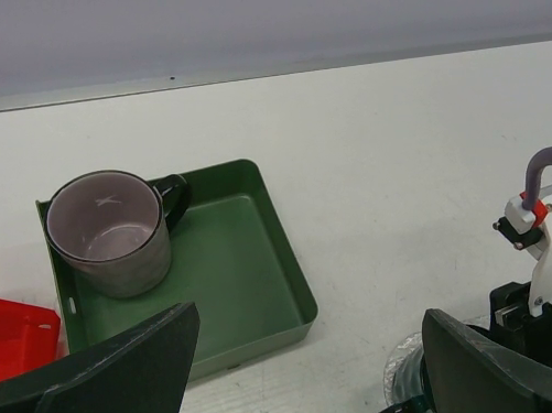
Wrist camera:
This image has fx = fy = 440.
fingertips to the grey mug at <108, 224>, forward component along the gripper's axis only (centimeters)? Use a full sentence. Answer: The forward offset of the grey mug at <108, 224> from the gripper's fingertips along the gripper's pointing direction is 20 centimetres.
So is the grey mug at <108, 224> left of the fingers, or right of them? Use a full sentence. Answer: The grey mug at <108, 224> lies to the gripper's left.
